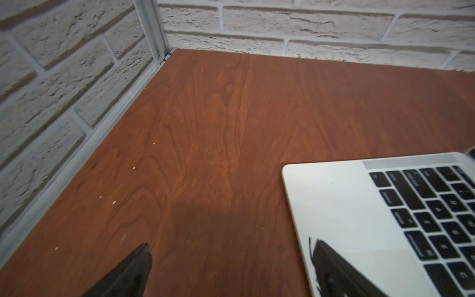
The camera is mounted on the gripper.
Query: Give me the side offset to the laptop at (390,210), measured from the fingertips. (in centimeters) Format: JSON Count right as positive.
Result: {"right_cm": 14.9}
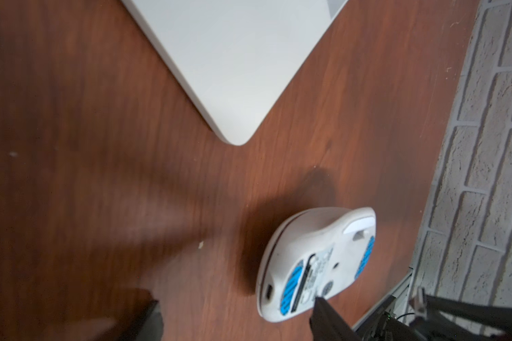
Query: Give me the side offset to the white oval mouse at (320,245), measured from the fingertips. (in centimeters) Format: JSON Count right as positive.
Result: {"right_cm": 4.5}
